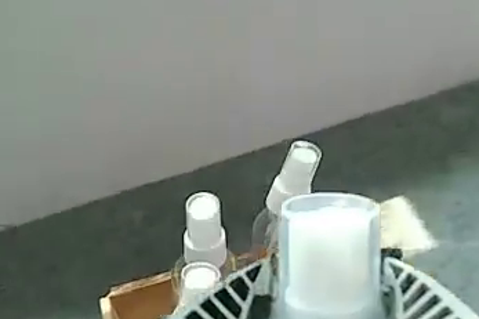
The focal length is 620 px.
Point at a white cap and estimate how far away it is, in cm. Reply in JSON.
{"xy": [296, 176], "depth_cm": 34.1}
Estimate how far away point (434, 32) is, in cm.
56.6
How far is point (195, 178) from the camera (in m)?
0.531
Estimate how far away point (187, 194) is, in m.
0.517
